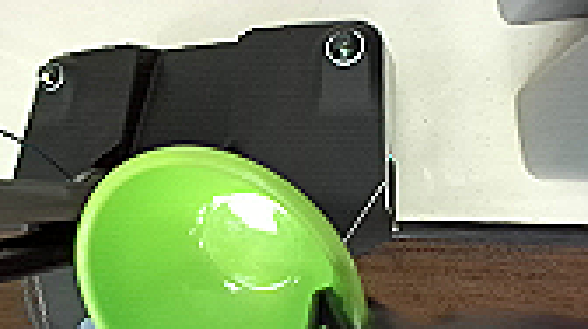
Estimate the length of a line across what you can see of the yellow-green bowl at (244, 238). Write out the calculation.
Actual size ≈ 11.7 cm
Opposite edges: (78, 238), (337, 238)
Size in pixels = 337 - 78 = 259 px
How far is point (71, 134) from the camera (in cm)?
56.4
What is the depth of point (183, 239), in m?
0.17
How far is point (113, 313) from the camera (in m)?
0.14
